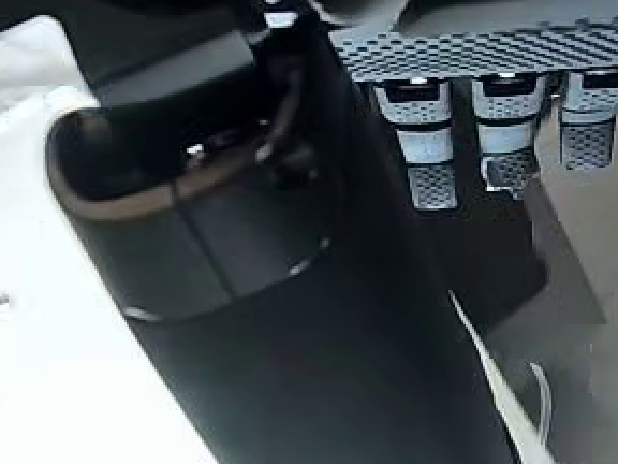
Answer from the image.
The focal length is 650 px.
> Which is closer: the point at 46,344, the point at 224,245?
the point at 224,245
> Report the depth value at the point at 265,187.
65 mm
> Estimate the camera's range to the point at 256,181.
65 mm
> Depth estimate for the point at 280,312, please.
72 mm
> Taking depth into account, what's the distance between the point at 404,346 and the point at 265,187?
26 mm
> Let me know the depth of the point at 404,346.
76 mm
